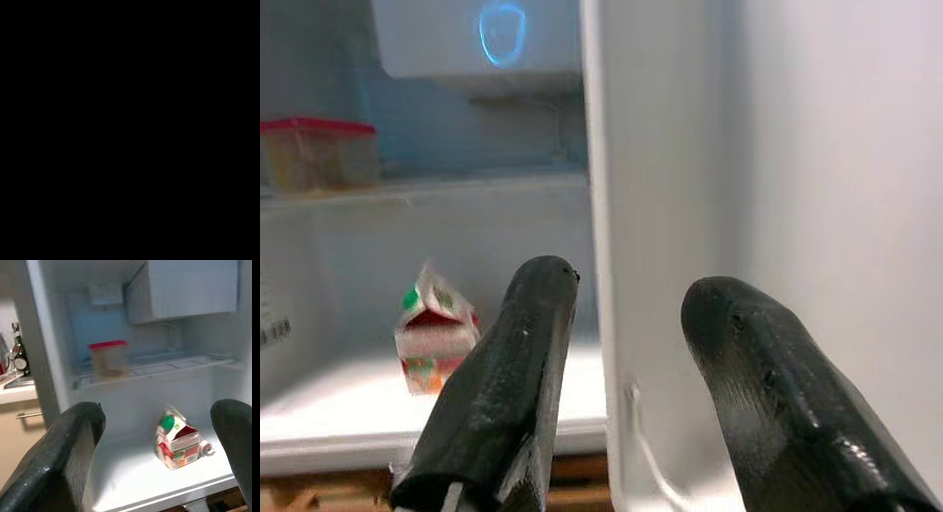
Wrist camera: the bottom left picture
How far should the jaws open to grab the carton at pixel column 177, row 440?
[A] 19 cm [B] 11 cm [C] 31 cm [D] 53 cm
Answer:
B
